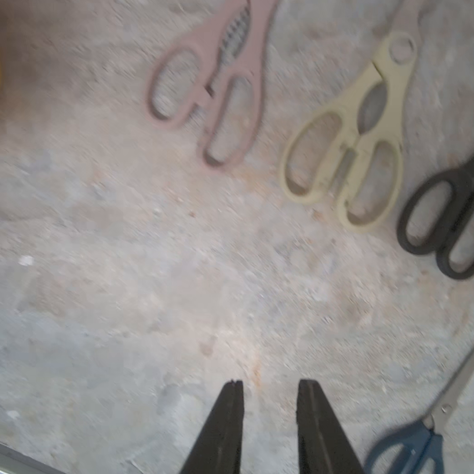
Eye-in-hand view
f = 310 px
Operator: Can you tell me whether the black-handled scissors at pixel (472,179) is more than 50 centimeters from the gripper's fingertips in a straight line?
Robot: No.
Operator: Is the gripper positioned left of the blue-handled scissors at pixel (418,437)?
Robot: Yes.
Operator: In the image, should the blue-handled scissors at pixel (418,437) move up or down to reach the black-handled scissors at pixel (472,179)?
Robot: Up.
